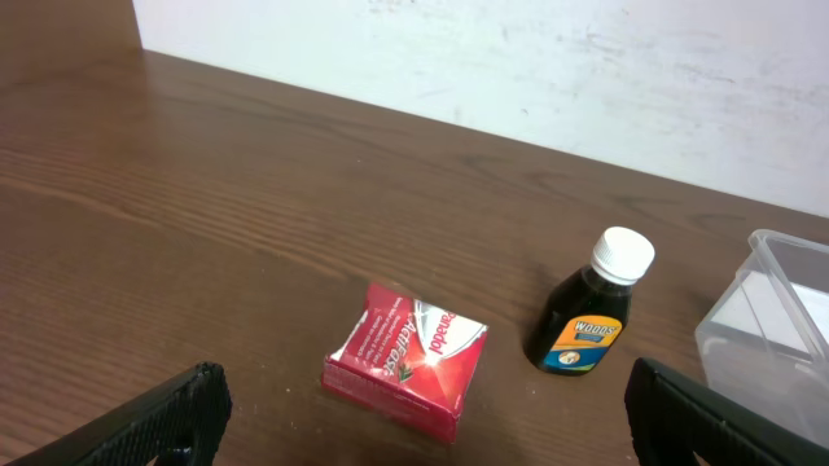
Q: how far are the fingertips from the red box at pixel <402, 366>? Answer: Approximately 154 mm.
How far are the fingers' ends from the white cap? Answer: Approximately 182 mm.
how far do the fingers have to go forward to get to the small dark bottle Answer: Approximately 140 mm.
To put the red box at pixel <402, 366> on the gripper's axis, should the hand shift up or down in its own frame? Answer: Down.
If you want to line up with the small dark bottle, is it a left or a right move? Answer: Right.
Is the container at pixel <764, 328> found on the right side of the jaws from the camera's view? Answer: Yes.
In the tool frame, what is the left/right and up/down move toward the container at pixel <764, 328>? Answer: Right: 225 mm; down: 101 mm.
